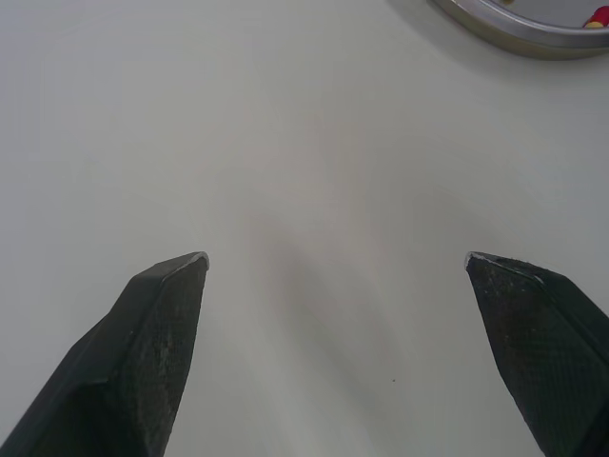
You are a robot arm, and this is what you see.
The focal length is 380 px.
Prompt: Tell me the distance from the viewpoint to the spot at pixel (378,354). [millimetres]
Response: Roughly 152 millimetres from the viewpoint.

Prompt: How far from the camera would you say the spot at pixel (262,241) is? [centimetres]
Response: That's 16.7 centimetres.

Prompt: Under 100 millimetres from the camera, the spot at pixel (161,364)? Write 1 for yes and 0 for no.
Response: 1

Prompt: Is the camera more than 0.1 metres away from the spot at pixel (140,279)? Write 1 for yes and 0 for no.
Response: 0

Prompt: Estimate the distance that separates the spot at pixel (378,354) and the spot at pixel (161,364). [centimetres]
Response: Roughly 10.4 centimetres in a straight line.

